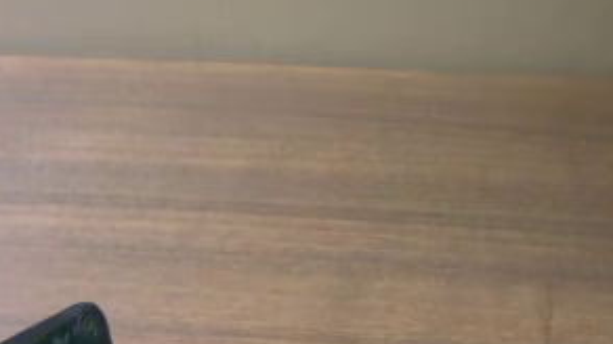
- estimated 3D distance, the spot at column 17, row 269 to the spot at column 91, row 166: 104 millimetres
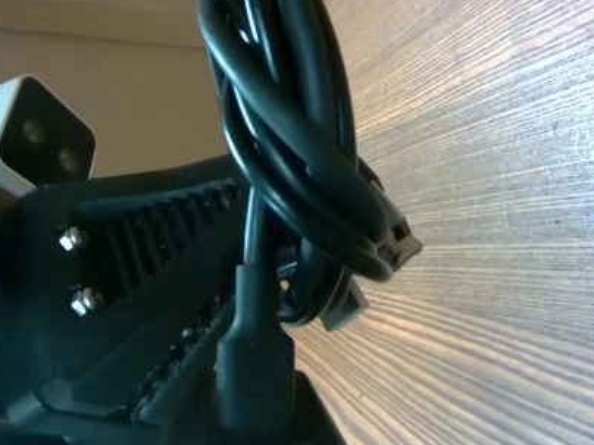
- estimated 3D distance, the spot at column 527, row 378 to the spot at column 36, row 184: 230 millimetres
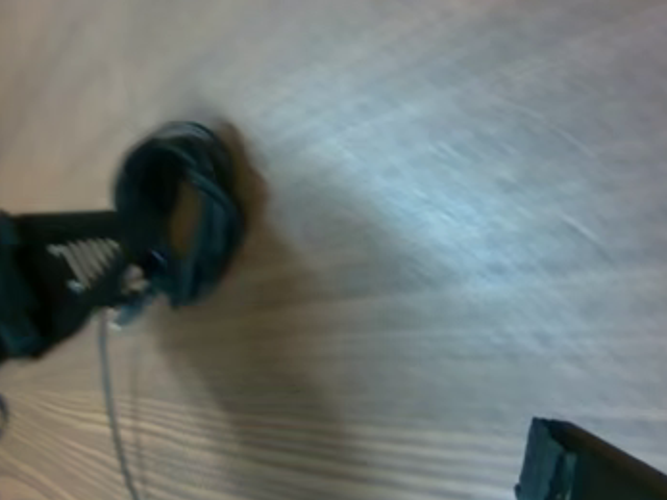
- estimated 3D distance, the spot at column 147, row 177 to the spot at column 164, row 37: 83 millimetres
